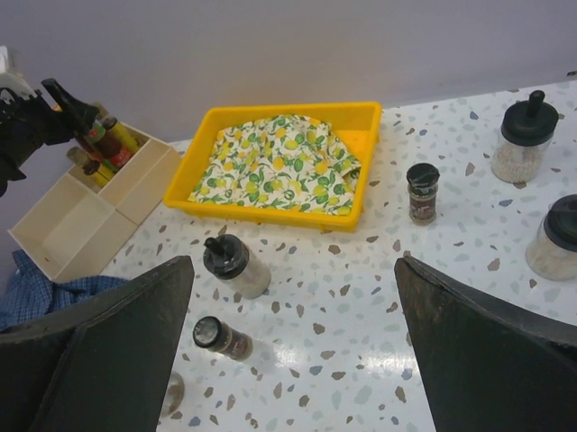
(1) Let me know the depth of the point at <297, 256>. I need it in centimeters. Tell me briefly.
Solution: From where the picture was taken, the point at <297, 256> is about 58.6cm away.
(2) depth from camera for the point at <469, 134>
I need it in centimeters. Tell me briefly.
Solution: The camera is separated from the point at <469, 134> by 60.4cm.
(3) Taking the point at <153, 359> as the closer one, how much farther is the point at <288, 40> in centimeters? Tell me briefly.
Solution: The depth of the point at <288, 40> exceeds that of the point at <153, 359> by 51.3cm.
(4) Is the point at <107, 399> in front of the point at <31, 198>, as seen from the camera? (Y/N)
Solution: Y
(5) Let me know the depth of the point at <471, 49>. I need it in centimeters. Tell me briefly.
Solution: Along the camera's viewing axis, the point at <471, 49> is 59.8cm out.
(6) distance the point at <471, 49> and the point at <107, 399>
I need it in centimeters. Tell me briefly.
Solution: From the point at <471, 49> to the point at <107, 399> it is 70.4cm.
